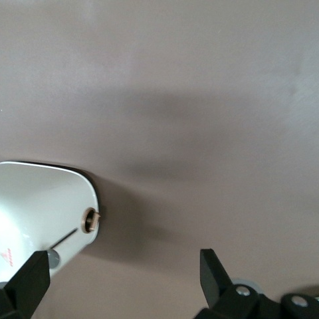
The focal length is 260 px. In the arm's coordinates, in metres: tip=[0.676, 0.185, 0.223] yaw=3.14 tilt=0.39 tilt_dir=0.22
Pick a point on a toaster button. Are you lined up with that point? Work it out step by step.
Toaster button: at (90, 220)
Where the gripper would land: (196, 165)
Error right in the picture ~ -0.152 m
Error up in the picture ~ -0.086 m
Picture right, in the arm's axes = (cos(yaw), sin(yaw)) = (cos(3.14), sin(3.14)) = (-1.000, 0.002)
Picture up, in the arm's axes = (-sin(yaw), cos(yaw)) = (-0.002, -1.000)
Move = error right * picture right + error up * picture up = -0.152 * (-1.000, 0.002) + (-0.086) * (-0.002, -1.000) = (0.152, 0.086) m
New position = tip + move = (0.676, 0.185) + (0.152, 0.086) = (0.828, 0.271) m
Distance to move = sqrt(0.152**2 + 0.086**2) = 0.175 m
Lined up (within 0.02 m)? 0.175 >= 0.02, so no
